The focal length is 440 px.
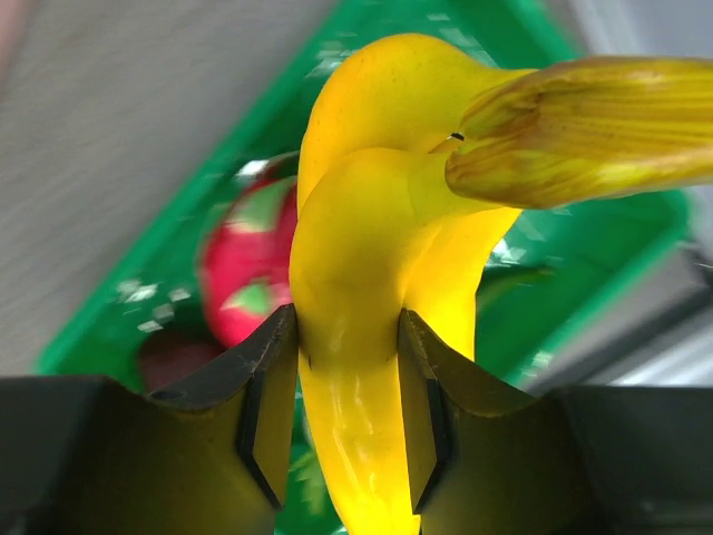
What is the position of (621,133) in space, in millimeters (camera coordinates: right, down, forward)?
(48, -24, 78)

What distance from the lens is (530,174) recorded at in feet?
0.282

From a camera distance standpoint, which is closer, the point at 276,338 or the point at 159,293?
the point at 276,338

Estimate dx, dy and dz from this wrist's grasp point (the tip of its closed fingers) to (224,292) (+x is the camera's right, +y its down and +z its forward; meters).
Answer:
(-0.074, -0.003, 0.101)

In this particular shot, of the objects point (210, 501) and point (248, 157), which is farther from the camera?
point (248, 157)

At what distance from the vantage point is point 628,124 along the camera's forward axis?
0.256ft

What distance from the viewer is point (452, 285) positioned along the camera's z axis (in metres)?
0.147

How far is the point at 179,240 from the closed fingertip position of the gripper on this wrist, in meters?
0.190

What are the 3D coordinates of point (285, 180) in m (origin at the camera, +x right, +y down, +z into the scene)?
(-0.042, -0.051, 0.256)

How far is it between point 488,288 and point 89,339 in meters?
0.287

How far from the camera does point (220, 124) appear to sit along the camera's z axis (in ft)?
0.995

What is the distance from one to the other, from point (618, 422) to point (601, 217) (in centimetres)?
33.9

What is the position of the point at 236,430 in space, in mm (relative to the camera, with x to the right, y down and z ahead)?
(-20, 26, 70)

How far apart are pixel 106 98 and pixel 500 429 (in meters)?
0.340

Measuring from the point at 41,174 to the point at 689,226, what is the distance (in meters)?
0.442

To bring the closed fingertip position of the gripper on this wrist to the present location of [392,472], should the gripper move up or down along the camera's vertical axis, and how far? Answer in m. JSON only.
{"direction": "down", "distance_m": 0.049}

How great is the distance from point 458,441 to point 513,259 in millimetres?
288

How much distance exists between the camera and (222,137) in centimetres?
30.5

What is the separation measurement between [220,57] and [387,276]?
24.1 cm

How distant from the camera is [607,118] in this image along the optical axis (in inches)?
3.10

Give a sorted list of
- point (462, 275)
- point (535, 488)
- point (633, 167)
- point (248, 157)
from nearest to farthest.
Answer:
point (535, 488) → point (633, 167) → point (462, 275) → point (248, 157)

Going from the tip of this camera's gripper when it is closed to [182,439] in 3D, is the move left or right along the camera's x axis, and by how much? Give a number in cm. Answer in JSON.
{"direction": "left", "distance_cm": 1.7}

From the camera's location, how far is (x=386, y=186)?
0.389 feet

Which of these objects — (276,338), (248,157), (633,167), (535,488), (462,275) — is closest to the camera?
(535,488)

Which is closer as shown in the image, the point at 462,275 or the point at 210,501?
the point at 210,501

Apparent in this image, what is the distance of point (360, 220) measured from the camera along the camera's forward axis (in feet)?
0.397

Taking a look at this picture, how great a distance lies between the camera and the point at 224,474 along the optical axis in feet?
0.211
